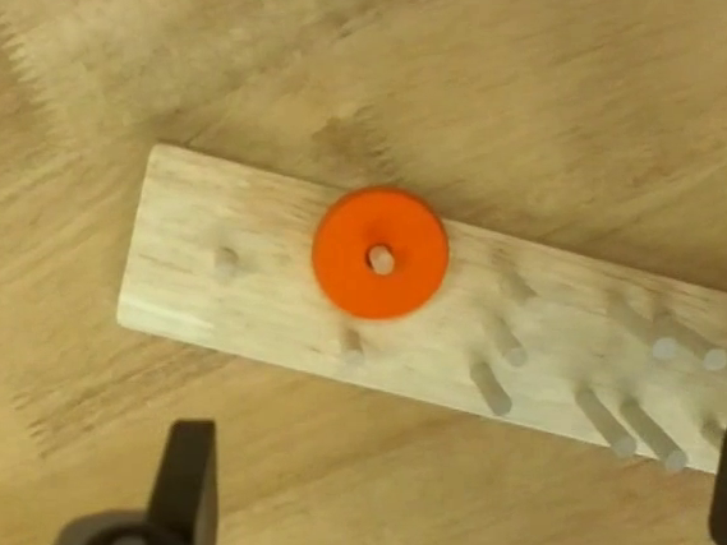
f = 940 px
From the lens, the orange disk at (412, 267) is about 26.7cm away.
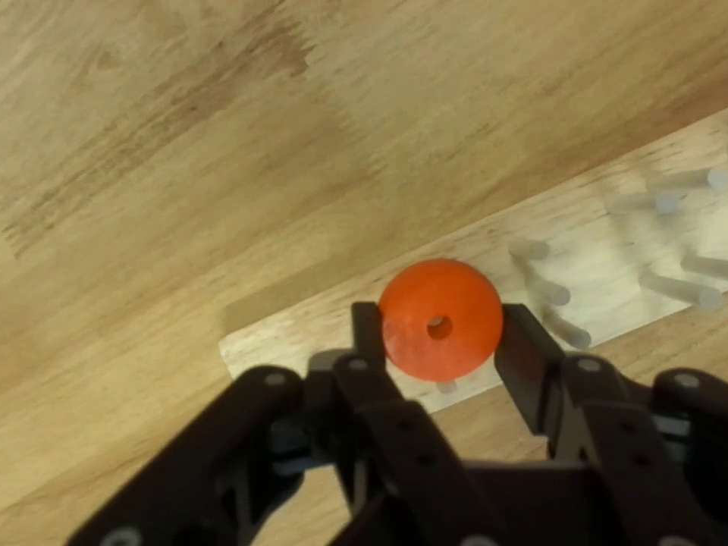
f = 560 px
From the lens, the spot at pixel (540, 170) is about 19.5cm away.
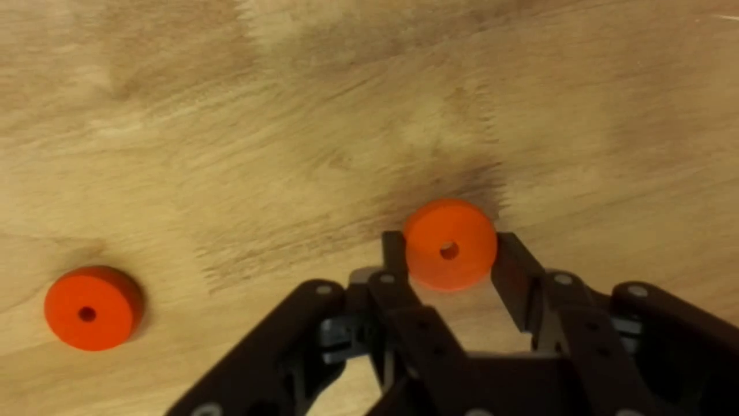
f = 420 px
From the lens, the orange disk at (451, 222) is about 15.8cm away.
